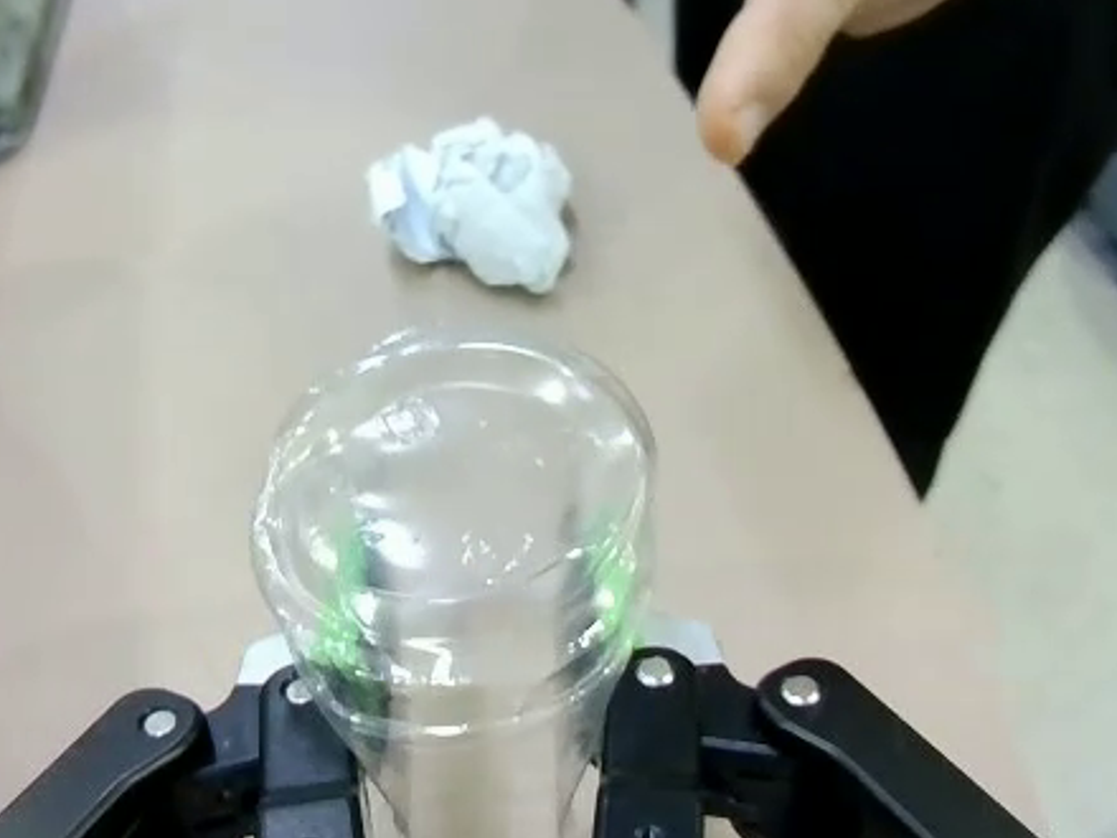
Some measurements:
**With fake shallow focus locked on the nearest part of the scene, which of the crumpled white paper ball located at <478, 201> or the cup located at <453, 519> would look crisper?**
the cup

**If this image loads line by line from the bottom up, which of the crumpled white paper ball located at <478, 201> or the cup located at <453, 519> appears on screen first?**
the cup

